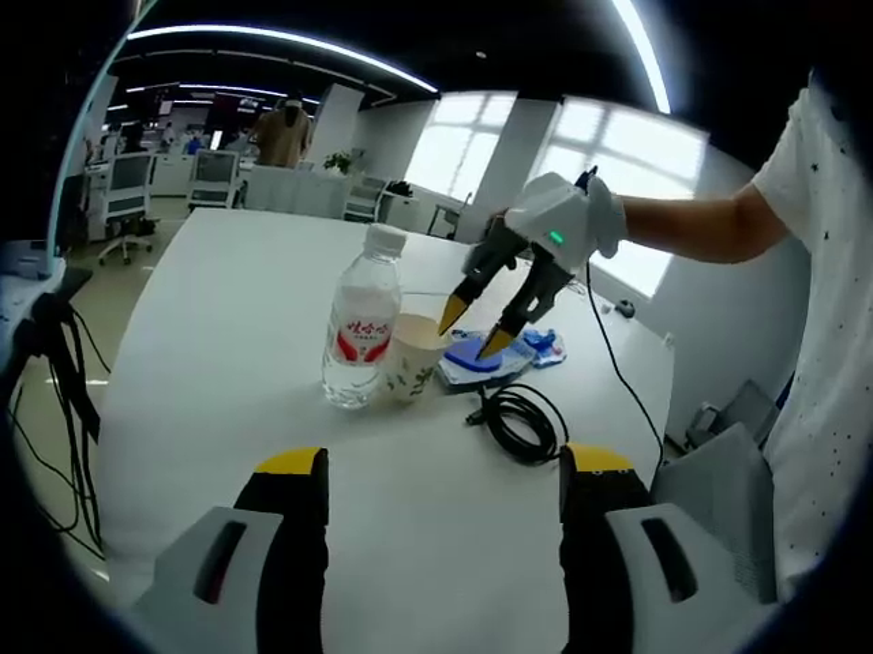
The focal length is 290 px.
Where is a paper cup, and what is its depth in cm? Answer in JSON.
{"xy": [416, 348], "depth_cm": 26.8}
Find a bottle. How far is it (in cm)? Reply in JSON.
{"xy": [364, 309], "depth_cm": 21.9}
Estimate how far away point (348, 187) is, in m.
1.116
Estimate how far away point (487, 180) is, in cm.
317.0
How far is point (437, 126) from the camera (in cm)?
382.4
